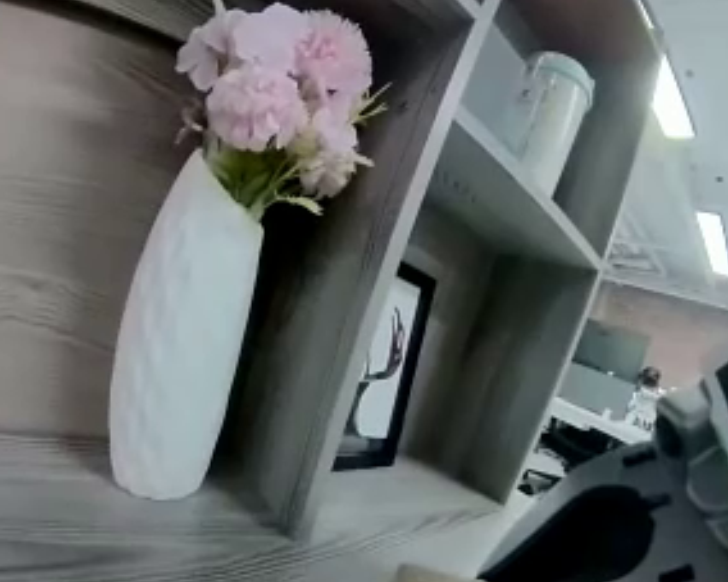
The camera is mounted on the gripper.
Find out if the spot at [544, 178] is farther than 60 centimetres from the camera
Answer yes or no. no
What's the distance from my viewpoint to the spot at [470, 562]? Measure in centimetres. I'd say 22.4 centimetres.
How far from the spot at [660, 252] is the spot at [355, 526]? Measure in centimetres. approx 495.9 centimetres
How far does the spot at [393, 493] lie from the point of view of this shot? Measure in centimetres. It's about 31.2 centimetres away.
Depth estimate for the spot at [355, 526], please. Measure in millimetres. Estimated at 239 millimetres.
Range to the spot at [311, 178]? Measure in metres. It's 0.224 metres away.
